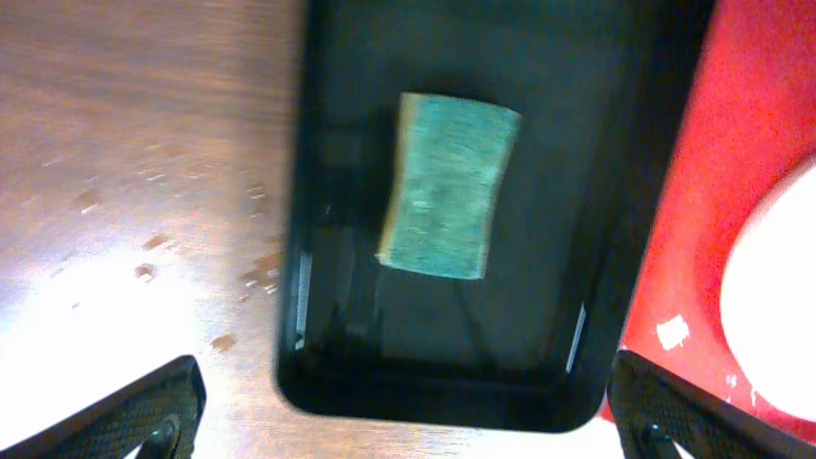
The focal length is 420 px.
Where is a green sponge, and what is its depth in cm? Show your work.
Pixel: (445, 185)
Opposite edges: (434, 276), (462, 98)
Apparent size = √((462 - 434)² + (276 - 98)²) = 180 px
True size ≈ 9.6 cm
Distance from the camera = focal length × true size / apparent size = 420 × 9.6 / 180 = 22.4 cm
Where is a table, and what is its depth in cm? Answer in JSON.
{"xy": [152, 242], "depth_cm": 24.3}
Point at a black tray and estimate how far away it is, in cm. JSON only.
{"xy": [344, 357], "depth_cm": 26.7}
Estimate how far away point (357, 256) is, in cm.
25.2
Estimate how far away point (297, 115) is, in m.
0.227
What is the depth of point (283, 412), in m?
0.275
